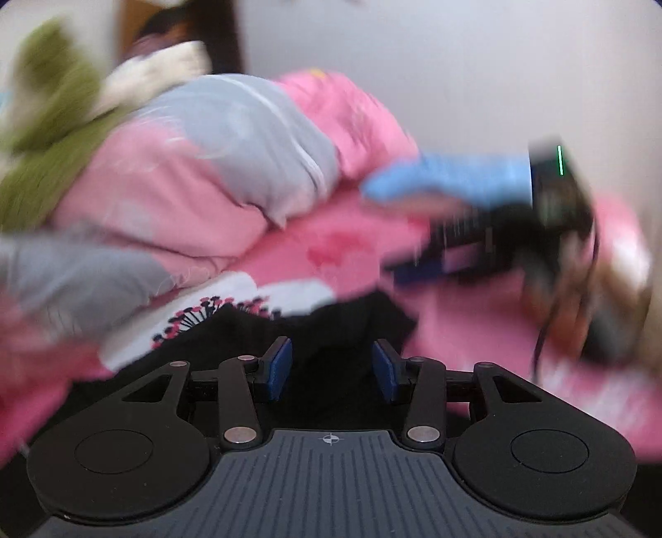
The distance between the camera and the surface at (178, 372) comes out to 8.6 cm.
The distance between the camera and the surface at (345, 172) comes out to 60.0 cm.
The distance between the camera and the surface at (494, 65) comes out to 90.3 cm.
The distance between the camera and the surface at (258, 177) comes out to 37.1 cm.
